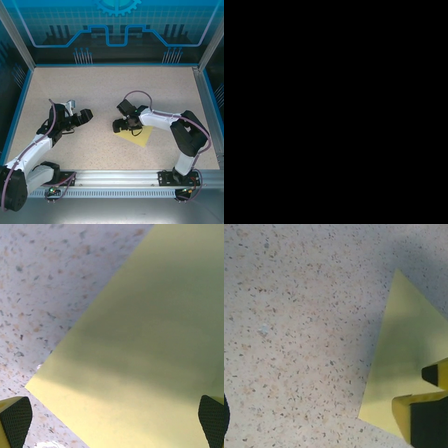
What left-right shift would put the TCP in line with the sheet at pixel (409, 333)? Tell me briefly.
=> Best guess: 6.7 cm to the right.
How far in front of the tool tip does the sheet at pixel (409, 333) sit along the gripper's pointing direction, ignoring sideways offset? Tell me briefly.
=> Roughly 22.8 cm.
